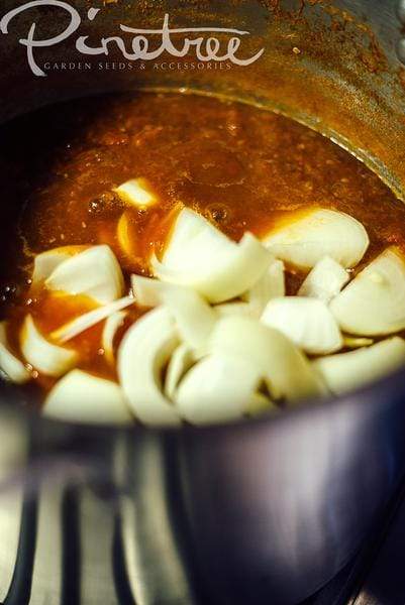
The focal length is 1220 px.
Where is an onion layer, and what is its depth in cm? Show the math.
Position in the image: (87, 400)
Opposite edges: (47, 395), (127, 406)
Span in pixels = √((127 − 47)² + (406 − 395)²) = 81 px
True span ≈ 3.5 cm
Depth = focal length × true span ÷ span in pixels = 1220 × 3.5 ÷ 81 = 52.7 cm
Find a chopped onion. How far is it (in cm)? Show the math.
Position in the image: (210, 259)
Opposite edges: (167, 248), (263, 272)
Span in pixels = √((263 − 167)² + (272 − 248)²) = 99 px
True span ≈ 5.0 cm
Depth = focal length × true span ÷ span in pixels = 1220 × 5.0 ÷ 99 = 61.6 cm
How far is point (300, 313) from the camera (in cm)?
60.5
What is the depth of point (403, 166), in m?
0.76
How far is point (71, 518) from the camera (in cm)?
46.7
